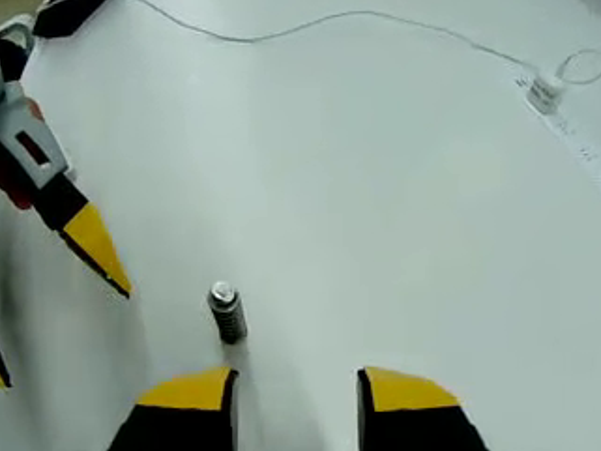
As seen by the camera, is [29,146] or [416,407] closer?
[416,407]

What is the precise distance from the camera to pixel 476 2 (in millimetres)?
557

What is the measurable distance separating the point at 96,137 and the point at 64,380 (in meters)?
0.214

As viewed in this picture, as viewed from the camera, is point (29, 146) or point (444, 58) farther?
point (444, 58)

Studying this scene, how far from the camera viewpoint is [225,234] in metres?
0.268

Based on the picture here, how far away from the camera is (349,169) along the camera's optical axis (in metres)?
0.309

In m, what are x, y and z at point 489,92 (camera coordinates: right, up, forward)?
(0.213, 0.145, 0.389)

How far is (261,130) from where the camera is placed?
12.96 inches

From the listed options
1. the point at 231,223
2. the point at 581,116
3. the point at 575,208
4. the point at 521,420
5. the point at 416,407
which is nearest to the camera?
the point at 416,407

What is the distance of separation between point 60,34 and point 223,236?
0.416 m

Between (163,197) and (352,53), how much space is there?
26.9 cm

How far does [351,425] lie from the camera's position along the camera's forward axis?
20.1cm

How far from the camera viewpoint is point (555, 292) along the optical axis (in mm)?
252

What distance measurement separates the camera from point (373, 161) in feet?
1.034

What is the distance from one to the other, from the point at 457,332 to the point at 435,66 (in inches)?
12.22

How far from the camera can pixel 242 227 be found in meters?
0.273

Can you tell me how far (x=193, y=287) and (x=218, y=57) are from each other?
10.51 inches

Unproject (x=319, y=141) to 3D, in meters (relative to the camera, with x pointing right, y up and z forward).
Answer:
(0.016, 0.070, 0.325)

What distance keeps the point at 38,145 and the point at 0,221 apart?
0.146m

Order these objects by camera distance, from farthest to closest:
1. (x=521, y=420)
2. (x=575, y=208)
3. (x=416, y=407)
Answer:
(x=575, y=208)
(x=521, y=420)
(x=416, y=407)

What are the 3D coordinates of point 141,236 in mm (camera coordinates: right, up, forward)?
(-111, -10, 262)

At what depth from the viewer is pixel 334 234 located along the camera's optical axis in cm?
27.3

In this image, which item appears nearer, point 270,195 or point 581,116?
point 270,195
